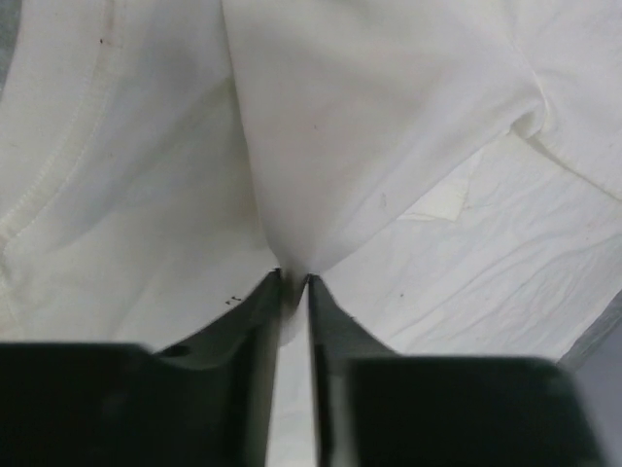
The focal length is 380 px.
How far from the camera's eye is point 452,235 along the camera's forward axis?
0.278 meters

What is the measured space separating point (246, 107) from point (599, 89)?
0.865 feet

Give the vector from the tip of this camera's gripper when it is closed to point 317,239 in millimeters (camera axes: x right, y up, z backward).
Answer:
(9, 16, -7)

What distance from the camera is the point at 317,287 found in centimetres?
12.4

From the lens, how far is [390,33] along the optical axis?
162 mm

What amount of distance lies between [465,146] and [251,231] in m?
0.121

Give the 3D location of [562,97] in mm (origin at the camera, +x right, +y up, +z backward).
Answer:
(171, 93, -254)

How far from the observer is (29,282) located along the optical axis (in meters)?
0.161

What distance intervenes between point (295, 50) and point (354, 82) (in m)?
0.030

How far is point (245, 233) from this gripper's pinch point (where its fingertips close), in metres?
0.058

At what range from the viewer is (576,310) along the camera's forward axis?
48.8 centimetres

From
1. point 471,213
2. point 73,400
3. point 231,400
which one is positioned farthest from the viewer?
point 471,213

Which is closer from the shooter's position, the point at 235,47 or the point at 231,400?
the point at 231,400

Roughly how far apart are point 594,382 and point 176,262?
0.763 m

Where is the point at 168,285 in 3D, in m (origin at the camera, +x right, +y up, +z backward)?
(-0.071, -0.025, -0.192)

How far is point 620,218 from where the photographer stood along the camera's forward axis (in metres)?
0.404

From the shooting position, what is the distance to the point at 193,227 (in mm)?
182

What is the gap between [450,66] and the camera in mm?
178

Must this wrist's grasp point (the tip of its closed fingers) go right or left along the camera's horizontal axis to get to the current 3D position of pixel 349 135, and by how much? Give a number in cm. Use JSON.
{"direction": "right", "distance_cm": 2.4}

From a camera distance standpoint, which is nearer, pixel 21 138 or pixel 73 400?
pixel 73 400

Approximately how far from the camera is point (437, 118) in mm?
185

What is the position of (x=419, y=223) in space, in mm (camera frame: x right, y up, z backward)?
(73, 8, -254)

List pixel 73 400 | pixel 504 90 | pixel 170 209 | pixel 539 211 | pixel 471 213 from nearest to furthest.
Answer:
pixel 73 400, pixel 170 209, pixel 504 90, pixel 471 213, pixel 539 211

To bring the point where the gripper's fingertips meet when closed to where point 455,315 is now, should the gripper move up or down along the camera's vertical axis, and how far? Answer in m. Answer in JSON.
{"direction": "down", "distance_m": 0.054}

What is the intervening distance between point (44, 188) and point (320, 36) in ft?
0.404

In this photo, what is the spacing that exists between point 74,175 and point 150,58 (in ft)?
0.177

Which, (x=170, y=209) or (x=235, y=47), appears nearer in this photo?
(x=235, y=47)
